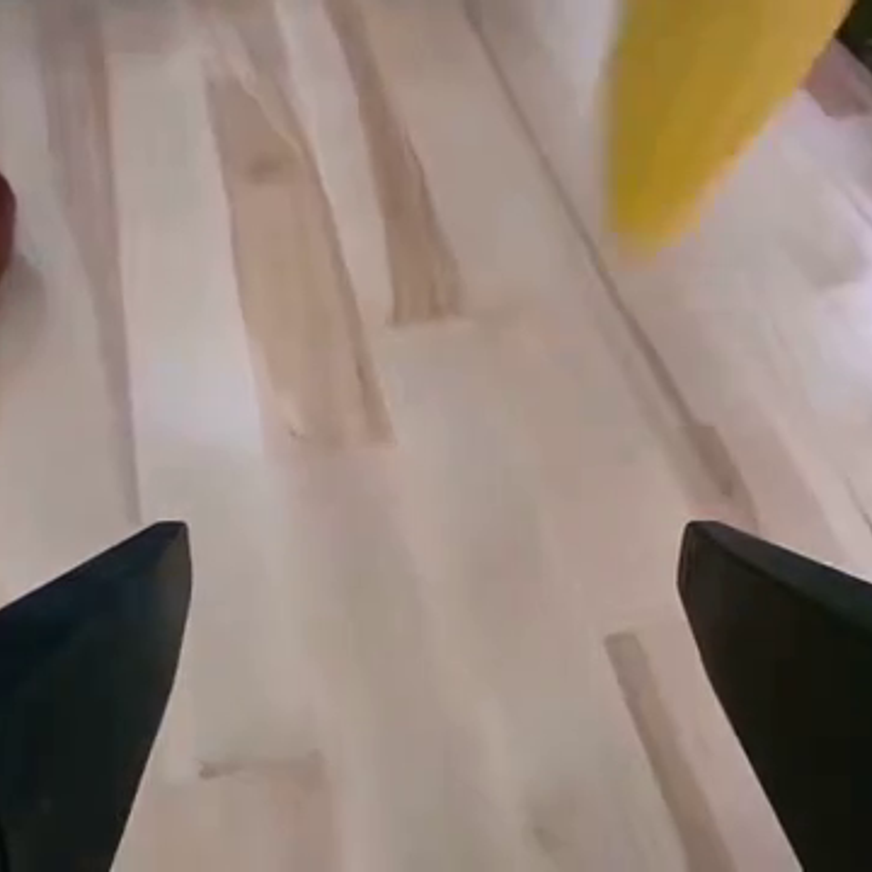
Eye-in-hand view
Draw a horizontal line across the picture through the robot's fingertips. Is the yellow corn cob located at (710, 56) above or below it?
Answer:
above
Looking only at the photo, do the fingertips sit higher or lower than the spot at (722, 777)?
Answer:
higher
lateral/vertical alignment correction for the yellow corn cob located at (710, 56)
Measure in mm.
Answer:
49 to the right, then 69 up
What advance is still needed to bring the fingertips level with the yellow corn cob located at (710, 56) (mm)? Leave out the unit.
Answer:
61
